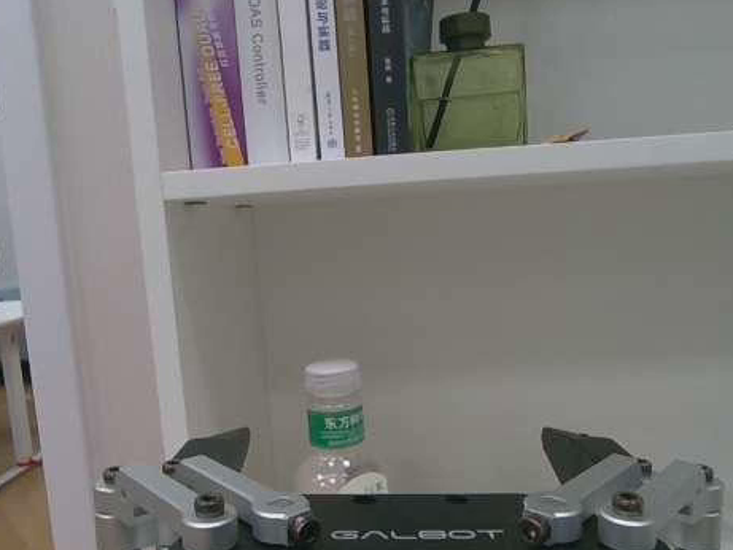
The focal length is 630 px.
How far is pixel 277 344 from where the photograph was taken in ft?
2.155

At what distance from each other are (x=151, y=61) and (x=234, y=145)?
8.2 cm

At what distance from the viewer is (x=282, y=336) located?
655 mm

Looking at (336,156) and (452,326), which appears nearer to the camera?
(336,156)

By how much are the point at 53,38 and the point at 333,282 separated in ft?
1.266

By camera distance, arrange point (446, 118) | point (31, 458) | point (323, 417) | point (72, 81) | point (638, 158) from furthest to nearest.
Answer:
point (31, 458) → point (72, 81) → point (446, 118) → point (323, 417) → point (638, 158)

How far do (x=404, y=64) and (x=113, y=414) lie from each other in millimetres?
492

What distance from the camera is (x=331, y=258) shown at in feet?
2.117

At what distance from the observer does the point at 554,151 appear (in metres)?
0.394

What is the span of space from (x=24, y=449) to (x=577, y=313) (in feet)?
9.761

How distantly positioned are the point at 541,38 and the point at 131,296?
0.497 m

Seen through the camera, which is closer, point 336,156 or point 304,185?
point 304,185

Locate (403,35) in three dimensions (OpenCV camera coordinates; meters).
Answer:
(0.026, -0.169, 0.447)

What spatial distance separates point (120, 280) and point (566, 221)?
47.1 cm

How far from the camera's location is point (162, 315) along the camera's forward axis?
0.412 metres

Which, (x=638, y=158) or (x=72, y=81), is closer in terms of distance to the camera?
(x=638, y=158)

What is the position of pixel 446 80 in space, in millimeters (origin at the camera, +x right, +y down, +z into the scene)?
(63, -155, 503)

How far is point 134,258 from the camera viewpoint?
66.3cm

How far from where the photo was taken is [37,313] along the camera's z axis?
67.1cm

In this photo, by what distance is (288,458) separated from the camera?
0.667 meters

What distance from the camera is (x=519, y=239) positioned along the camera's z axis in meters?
0.632

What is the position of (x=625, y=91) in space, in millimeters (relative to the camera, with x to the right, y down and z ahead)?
(252, -179, 613)

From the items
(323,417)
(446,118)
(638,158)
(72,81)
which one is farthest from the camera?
(72,81)
